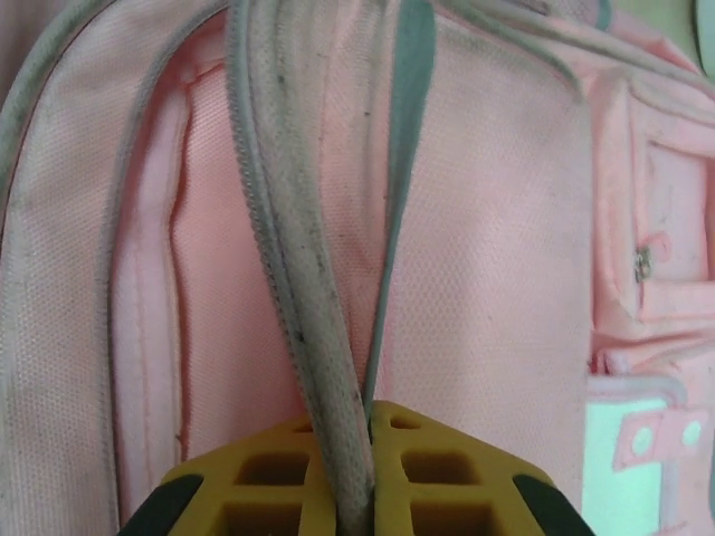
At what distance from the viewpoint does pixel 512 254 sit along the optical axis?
0.468ft

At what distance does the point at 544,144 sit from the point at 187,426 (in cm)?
14.2

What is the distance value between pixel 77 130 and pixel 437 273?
9.6 cm

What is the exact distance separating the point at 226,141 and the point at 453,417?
100 millimetres

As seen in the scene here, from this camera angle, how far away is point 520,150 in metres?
0.146

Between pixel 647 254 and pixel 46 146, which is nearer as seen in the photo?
pixel 46 146

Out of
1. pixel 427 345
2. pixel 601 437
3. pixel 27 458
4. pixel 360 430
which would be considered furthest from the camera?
pixel 601 437

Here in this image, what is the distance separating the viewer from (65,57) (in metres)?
0.096

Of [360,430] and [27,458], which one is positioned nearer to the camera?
[360,430]

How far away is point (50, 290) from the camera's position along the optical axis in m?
0.093

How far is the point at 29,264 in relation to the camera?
9.1cm

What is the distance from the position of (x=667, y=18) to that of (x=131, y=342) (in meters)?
0.450

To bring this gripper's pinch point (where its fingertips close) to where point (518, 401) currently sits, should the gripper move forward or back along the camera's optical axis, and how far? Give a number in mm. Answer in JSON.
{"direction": "forward", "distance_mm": 52}

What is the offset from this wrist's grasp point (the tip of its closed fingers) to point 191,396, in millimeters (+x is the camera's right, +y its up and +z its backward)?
(-42, 4, -12)

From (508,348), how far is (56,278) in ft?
0.417

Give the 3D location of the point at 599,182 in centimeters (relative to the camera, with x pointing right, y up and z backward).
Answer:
(9.5, 3.3, -17.1)

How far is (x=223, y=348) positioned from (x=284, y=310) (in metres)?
0.056

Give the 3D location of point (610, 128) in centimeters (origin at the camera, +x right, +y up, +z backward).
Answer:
(10.1, 5.5, -17.3)

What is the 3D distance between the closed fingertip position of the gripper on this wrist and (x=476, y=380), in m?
0.055

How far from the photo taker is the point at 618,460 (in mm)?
184

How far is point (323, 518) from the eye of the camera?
5.4 centimetres

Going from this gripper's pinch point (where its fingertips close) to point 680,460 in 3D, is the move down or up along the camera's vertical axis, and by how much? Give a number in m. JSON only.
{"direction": "down", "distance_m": 0.057}

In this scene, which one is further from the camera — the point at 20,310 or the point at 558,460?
the point at 558,460

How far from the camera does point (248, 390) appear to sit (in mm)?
111

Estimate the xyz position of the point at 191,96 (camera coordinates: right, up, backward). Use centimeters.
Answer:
(-4.0, 4.1, -10.4)

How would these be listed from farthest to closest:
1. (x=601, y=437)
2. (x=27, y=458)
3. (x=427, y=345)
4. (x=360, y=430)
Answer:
(x=601, y=437)
(x=427, y=345)
(x=27, y=458)
(x=360, y=430)

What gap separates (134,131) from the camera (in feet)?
0.329
